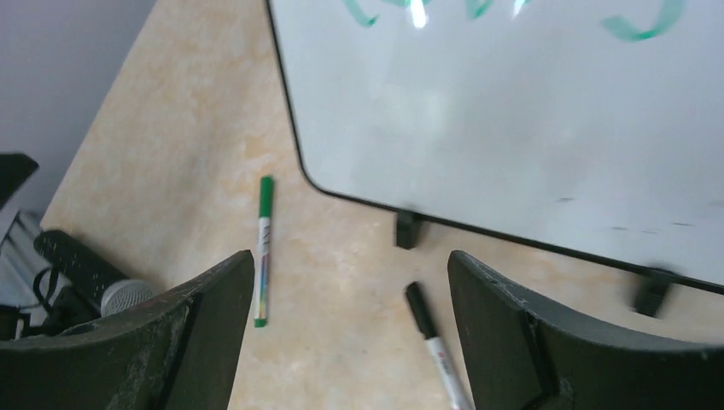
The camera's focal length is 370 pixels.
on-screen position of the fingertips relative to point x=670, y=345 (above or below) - Above.
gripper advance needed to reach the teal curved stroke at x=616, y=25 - 8.0cm.
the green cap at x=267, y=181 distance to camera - 36.4cm.
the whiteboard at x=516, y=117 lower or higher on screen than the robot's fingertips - Higher.
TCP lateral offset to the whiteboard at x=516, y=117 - 8.8cm right.
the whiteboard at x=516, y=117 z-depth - 20.0cm.
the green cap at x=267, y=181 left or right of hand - Left.
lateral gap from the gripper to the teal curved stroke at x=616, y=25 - 11.4cm right.
